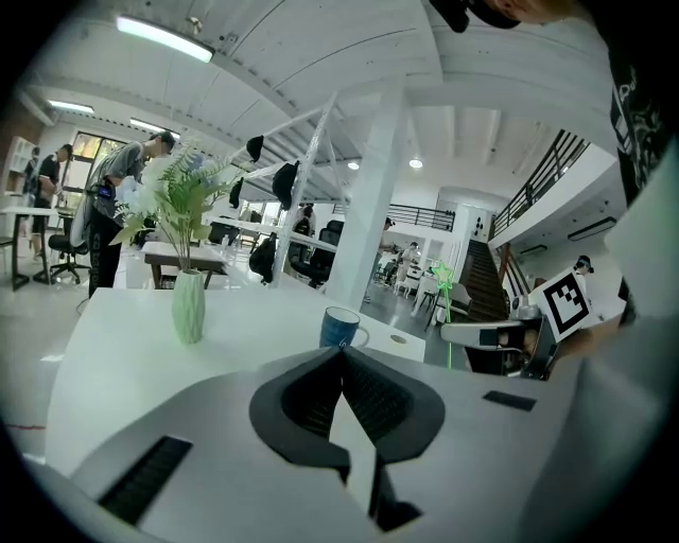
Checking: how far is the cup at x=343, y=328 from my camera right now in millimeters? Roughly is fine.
roughly 329 millimetres
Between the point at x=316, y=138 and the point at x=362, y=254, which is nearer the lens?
the point at x=316, y=138
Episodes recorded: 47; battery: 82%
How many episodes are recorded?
47 episodes have been recorded.
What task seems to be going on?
Handling items on a table
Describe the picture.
A fisheye view from a gripper shows a white table with a blue mug and a green vase of flowers, in a large white room with several people.
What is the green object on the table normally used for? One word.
Flowers
